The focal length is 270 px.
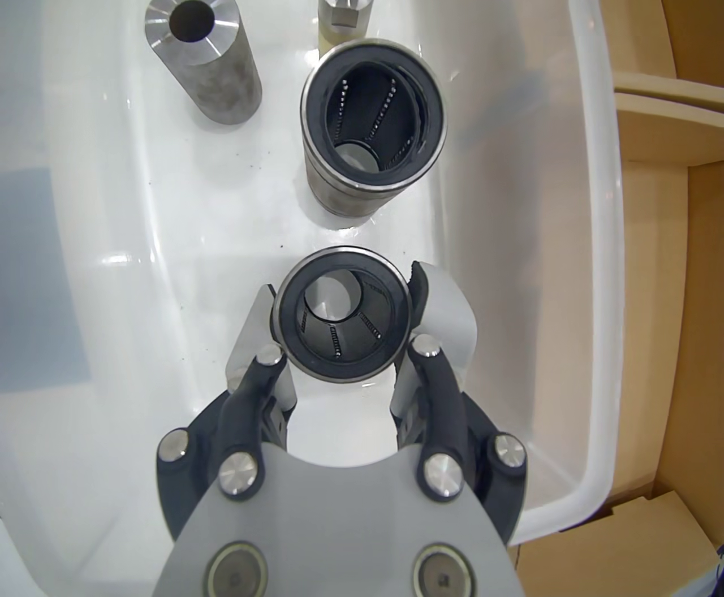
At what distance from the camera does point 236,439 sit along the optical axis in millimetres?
65

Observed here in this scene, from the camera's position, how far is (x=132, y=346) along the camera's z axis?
157 millimetres

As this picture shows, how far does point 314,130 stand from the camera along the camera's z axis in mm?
90

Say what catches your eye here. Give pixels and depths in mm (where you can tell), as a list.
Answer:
- upright black-lined linear bearing [340,321]
- steel sleeve [206,57]: 102 mm
- small fitting [345,16]: 113 mm
- tray [599,226]: 78 mm

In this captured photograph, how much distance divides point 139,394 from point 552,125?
0.244 meters

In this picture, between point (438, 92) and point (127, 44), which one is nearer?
point (438, 92)

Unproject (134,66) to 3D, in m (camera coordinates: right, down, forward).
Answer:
(-0.124, -0.124, 0.140)

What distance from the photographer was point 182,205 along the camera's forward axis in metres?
0.153

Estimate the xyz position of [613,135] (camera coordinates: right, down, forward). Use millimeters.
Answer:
(77, -45, 73)

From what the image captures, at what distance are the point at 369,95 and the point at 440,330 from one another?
95mm

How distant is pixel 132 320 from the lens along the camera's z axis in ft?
0.511

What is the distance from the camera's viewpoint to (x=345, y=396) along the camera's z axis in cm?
17.7

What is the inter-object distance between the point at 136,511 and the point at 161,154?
0.755 feet

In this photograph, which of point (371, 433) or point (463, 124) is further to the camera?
point (371, 433)

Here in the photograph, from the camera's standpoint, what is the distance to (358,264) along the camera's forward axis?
4.14 inches

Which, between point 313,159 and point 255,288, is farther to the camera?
point 255,288

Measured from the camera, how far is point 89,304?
0.495ft
